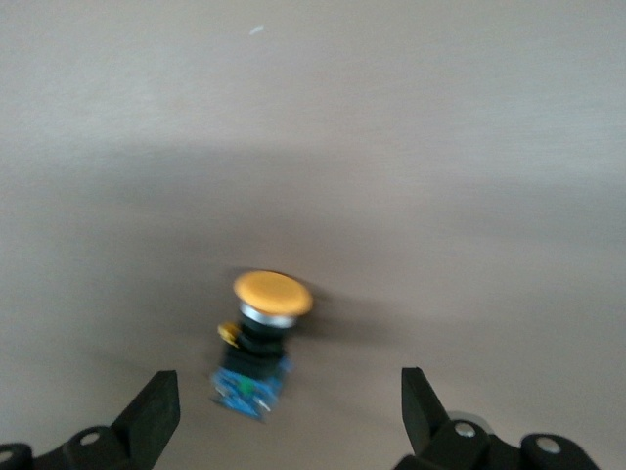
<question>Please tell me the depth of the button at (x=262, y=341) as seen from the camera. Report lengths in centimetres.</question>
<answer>20.7</answer>
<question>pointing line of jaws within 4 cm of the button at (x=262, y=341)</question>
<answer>yes</answer>
